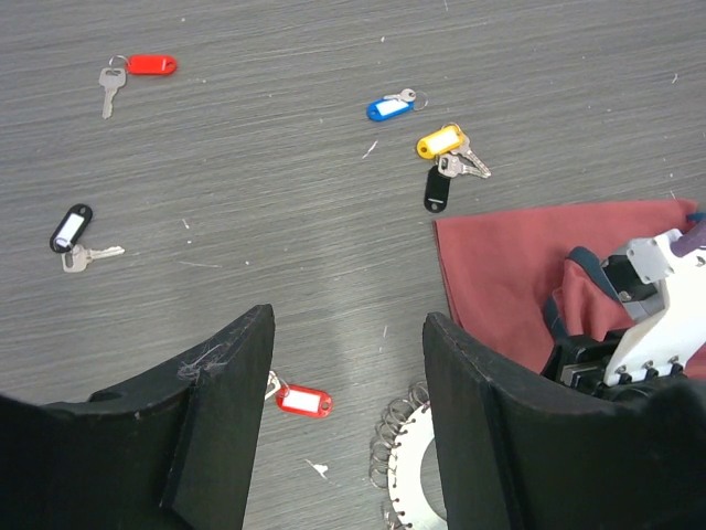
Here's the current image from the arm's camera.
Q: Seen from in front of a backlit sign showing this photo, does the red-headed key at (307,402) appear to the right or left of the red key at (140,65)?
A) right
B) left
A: A
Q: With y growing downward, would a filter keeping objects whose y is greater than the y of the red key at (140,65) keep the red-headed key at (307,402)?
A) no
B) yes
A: B
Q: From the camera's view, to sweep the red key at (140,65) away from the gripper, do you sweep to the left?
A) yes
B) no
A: A
